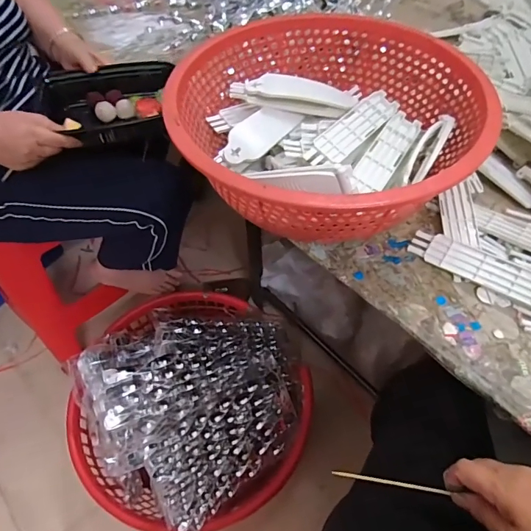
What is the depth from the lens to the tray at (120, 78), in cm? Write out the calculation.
Edge pixels: (38, 101), (164, 86)
Physical size parallel to the image plane ≈ 20.4 cm
Size in pixels = √((164 − 38)² + (101 − 86)²) = 127 px
Focal length ≈ 410 px
Distance from the camera = focal length × physical size / size in pixels = 410 × 20.4 / 127 = 65.9 cm
